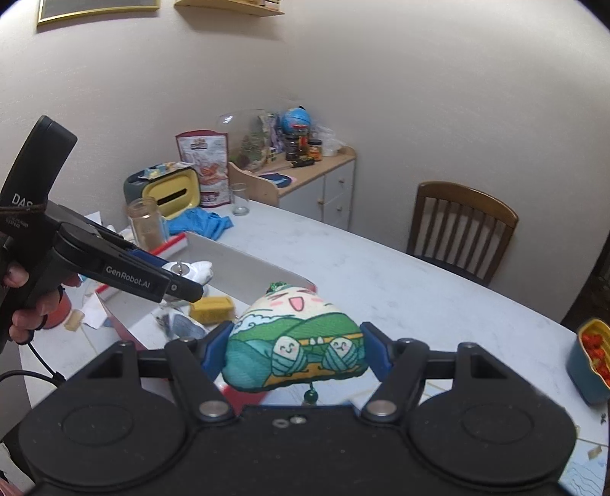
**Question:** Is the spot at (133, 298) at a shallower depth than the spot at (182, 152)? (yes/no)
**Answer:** yes

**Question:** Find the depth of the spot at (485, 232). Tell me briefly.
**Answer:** From where the picture was taken, the spot at (485, 232) is about 101.5 cm away.

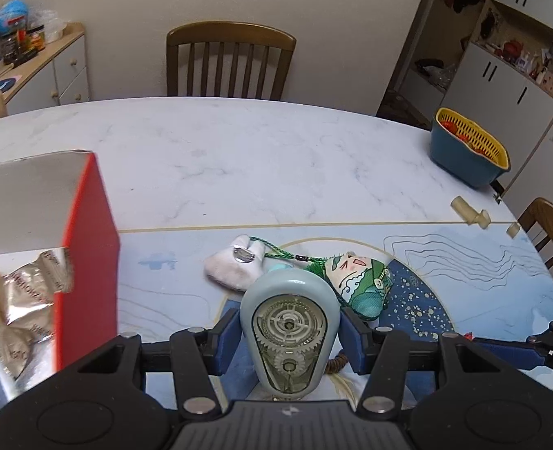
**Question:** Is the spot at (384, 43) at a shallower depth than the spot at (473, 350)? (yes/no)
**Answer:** no

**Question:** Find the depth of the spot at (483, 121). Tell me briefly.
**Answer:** From where the picture was taken, the spot at (483, 121) is about 183.3 cm away.

